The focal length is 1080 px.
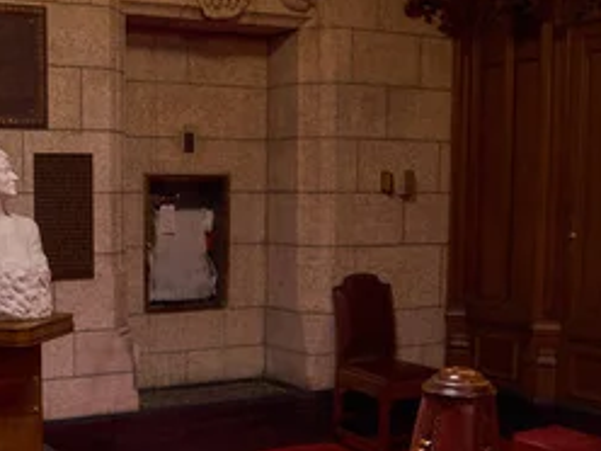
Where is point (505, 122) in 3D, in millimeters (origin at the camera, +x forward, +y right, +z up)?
(6373, 1130, 567)

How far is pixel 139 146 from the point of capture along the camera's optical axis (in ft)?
19.3

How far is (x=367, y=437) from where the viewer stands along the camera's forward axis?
238 inches

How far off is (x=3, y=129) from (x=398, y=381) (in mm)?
2364

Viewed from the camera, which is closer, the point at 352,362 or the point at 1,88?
the point at 1,88

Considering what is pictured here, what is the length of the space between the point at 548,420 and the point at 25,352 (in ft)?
10.0

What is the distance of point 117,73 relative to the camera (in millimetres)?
5359

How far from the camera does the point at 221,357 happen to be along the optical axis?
6259 millimetres

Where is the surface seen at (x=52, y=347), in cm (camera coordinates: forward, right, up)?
(516, -121, -60)

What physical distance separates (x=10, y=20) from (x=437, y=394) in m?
3.17

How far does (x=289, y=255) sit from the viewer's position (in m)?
6.22

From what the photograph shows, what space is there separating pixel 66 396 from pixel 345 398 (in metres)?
1.78

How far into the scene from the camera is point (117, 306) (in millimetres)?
5388

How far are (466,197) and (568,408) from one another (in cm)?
135

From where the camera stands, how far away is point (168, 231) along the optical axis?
604 centimetres

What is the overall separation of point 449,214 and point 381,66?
987 millimetres

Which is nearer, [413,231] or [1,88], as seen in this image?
[1,88]

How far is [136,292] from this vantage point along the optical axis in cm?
592

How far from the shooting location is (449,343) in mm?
6599

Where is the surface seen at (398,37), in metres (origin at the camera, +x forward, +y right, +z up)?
(6.40, 0.54, 1.06)
